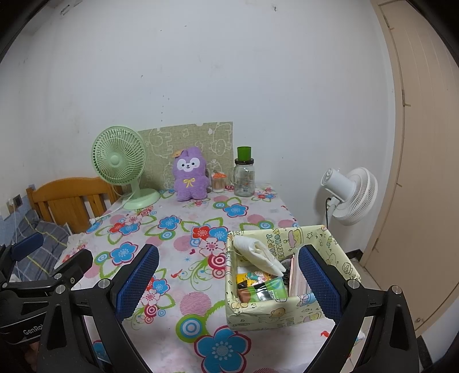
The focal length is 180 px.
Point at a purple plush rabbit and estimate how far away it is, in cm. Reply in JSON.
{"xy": [190, 174], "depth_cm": 66.4}
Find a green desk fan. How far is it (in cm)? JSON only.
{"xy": [120, 161], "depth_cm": 50.9}
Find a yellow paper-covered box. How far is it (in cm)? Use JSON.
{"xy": [290, 273], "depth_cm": 27.1}
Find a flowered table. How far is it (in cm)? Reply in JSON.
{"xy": [178, 287], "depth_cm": 31.5}
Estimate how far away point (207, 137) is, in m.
0.73
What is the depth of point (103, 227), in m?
0.51
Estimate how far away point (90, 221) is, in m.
0.52
